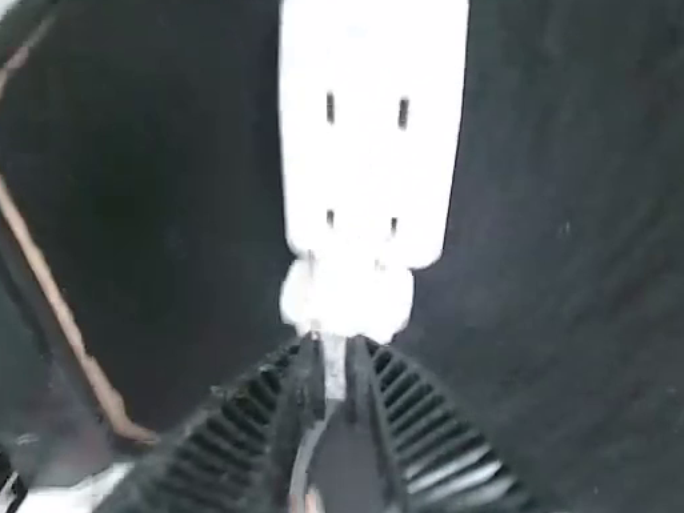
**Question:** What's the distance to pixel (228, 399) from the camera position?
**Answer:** About 10.7 cm

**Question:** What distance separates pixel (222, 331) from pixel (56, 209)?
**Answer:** About 4.6 cm

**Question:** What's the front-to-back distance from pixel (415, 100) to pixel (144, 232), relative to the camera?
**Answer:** About 3.1 cm

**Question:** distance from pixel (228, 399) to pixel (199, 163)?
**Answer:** About 5.0 cm

